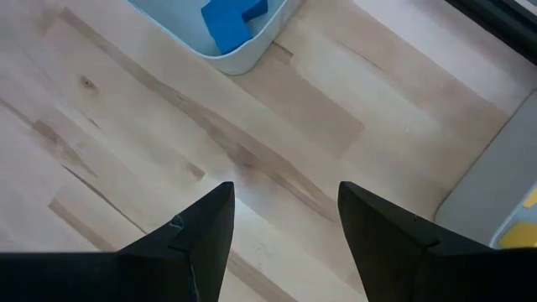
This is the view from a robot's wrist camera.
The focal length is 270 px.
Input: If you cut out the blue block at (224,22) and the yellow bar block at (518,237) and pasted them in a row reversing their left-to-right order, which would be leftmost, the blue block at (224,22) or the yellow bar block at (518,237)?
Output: The yellow bar block
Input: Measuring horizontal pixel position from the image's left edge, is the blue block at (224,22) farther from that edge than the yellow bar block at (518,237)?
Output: No
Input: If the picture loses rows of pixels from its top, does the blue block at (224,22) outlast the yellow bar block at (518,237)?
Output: No
